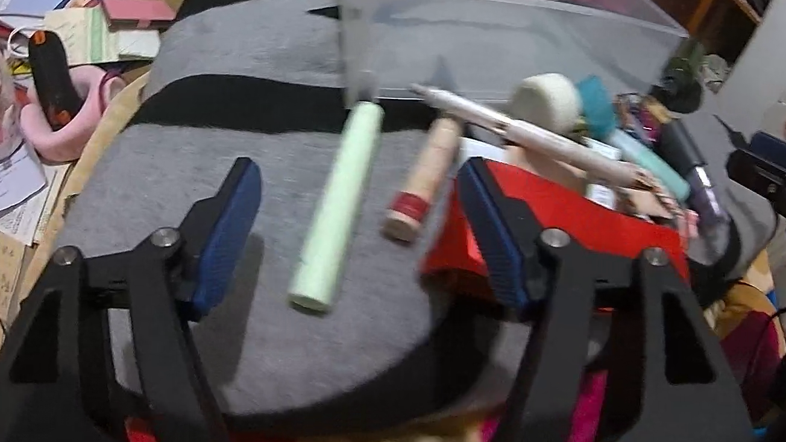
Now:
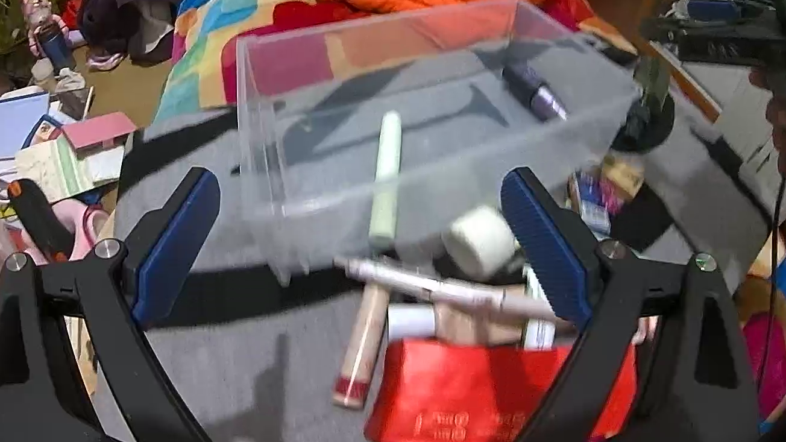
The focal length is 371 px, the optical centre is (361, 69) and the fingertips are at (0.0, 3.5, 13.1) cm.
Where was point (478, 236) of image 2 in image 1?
[552, 86]
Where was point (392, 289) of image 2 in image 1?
[466, 120]
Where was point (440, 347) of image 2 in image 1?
[516, 170]
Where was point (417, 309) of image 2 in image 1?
[486, 144]
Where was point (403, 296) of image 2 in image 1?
[475, 130]
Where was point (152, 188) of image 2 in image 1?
[216, 17]
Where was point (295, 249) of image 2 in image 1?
[372, 76]
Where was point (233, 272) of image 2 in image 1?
[299, 89]
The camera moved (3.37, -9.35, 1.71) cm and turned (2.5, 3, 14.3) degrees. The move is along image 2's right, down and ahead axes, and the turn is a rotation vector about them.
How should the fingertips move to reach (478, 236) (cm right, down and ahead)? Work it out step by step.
In image 1: (552, 86)
Lens distortion: too large to triangulate
Estimated depth ≈ 17.2 cm
Right of the camera ≈ 6.0 cm
Down from the camera ≈ 8.7 cm
Offset = (right, down, depth) - fingertips = (6.0, 8.7, 17.2) - (0.0, 3.5, 13.1) = (6.0, 5.2, 4.1) cm
Between the fingers? no
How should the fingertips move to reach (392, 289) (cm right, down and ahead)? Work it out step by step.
In image 1: (466, 120)
Lens distortion: too large to triangulate
Estimated depth ≈ 17.3 cm
Right of the camera ≈ 1.7 cm
Down from the camera ≈ 11.7 cm
Offset = (right, down, depth) - fingertips = (1.7, 11.7, 17.3) - (0.0, 3.5, 13.1) = (1.7, 8.2, 4.2) cm
Between the fingers? no
